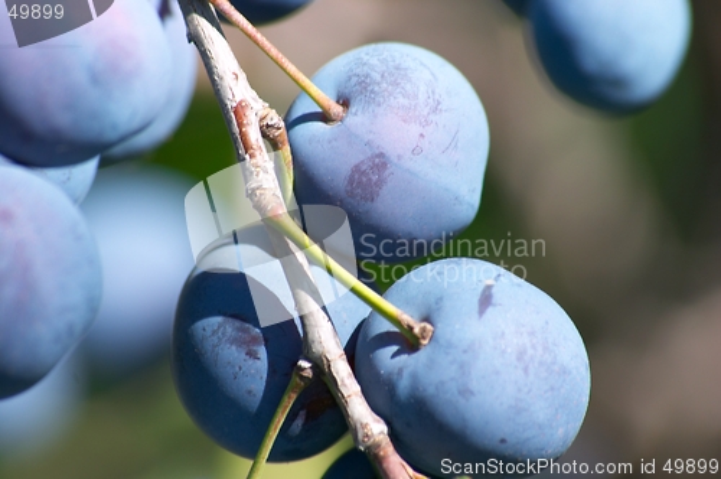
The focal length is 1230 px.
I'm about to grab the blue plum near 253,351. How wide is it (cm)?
Probably around 3.0 cm.
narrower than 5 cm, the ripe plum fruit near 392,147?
Yes.
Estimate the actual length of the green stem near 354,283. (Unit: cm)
2.4 cm or so.
